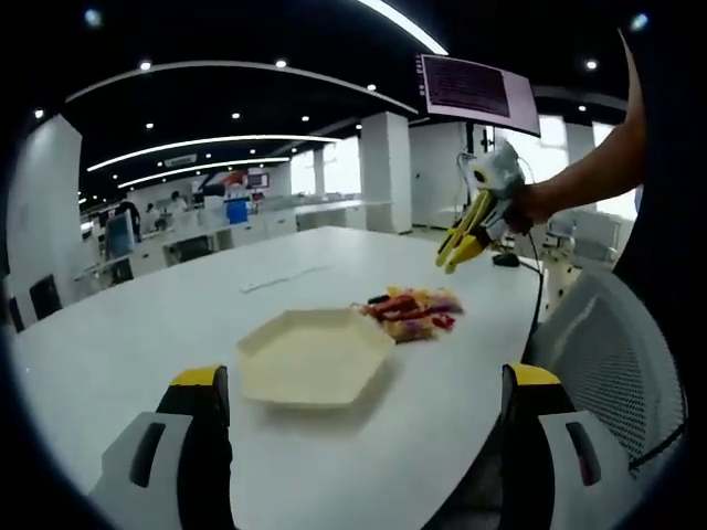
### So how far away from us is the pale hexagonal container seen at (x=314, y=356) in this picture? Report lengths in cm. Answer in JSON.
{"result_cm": 31.4}

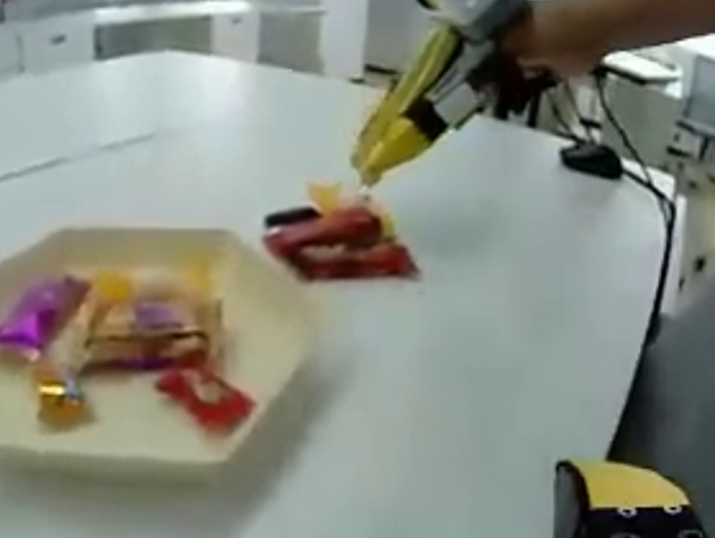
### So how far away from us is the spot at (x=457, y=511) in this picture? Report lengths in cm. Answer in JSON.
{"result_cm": 22.2}

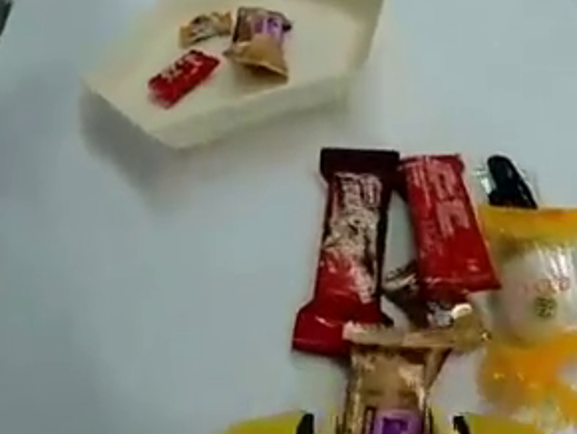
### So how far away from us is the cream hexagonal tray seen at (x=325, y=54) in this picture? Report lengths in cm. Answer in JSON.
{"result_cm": 26.3}

